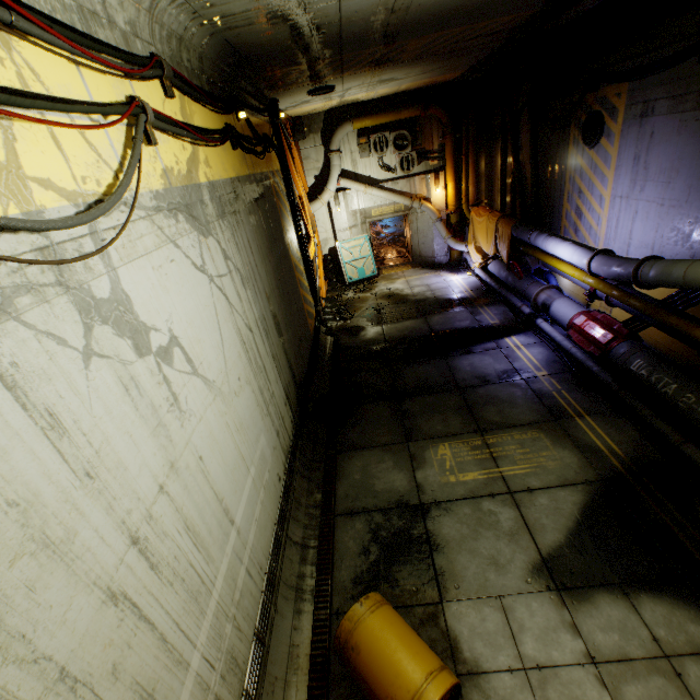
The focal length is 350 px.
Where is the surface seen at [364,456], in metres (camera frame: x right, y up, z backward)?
(0.30, -2.17, -7.13)

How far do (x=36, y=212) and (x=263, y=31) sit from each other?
502 cm

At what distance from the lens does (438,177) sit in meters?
15.4

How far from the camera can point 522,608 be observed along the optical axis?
174 inches

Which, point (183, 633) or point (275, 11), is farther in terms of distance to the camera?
point (275, 11)

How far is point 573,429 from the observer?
6.74m

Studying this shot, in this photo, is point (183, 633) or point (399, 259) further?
point (399, 259)

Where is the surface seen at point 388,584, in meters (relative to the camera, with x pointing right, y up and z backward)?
(0.55, -3.32, -4.95)

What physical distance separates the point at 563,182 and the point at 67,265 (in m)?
12.4

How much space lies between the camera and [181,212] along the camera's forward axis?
152 inches

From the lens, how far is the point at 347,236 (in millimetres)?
16469

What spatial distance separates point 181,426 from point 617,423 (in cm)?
752

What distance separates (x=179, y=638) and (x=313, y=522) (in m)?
3.43

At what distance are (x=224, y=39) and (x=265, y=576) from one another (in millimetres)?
7539

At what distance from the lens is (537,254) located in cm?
1055

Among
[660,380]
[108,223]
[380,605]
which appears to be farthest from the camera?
[660,380]

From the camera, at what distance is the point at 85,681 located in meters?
1.93

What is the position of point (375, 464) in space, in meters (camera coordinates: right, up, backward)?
(0.51, -2.25, -6.90)

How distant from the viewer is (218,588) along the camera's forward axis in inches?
132

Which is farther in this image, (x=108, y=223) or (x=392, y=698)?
(x=392, y=698)

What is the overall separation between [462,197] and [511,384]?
1117 centimetres

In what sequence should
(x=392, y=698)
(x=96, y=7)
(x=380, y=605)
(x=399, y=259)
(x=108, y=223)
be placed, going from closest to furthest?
(x=108, y=223), (x=96, y=7), (x=392, y=698), (x=380, y=605), (x=399, y=259)

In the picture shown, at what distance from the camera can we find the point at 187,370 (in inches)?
136
